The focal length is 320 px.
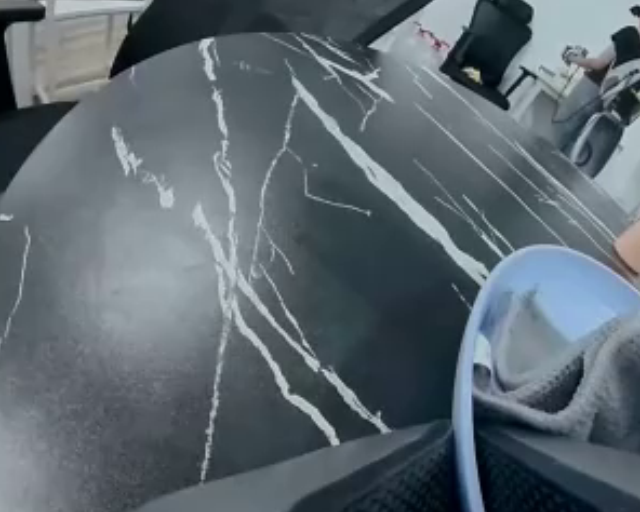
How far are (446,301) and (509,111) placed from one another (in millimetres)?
2497

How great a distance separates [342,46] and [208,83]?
0.231 metres

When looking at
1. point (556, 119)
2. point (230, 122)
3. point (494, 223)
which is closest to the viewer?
point (230, 122)

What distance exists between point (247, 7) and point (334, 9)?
155 mm

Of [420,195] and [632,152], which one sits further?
[632,152]

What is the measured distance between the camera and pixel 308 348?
4.58 inches

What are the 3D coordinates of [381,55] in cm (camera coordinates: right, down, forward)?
(6.7, -27.8, 41.1)

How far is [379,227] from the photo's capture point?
0.557ft

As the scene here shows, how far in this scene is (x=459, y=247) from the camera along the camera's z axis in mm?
181

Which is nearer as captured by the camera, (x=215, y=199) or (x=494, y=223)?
(x=215, y=199)

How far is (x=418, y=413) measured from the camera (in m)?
0.108

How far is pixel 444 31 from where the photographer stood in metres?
2.199

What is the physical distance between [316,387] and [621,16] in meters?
3.111

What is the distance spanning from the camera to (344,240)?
0.157 meters

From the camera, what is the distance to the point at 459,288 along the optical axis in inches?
6.22

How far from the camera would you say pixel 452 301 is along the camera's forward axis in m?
0.150

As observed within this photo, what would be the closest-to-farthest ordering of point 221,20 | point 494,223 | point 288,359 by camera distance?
point 288,359 → point 494,223 → point 221,20

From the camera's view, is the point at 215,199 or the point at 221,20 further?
the point at 221,20

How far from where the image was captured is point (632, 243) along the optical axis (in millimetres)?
263

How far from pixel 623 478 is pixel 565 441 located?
2.7cm

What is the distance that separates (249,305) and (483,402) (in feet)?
0.283

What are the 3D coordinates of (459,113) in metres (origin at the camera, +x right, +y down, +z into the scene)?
(0.163, -0.185, 0.366)

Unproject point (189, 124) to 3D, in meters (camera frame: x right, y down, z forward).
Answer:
(-0.073, -0.069, 0.179)
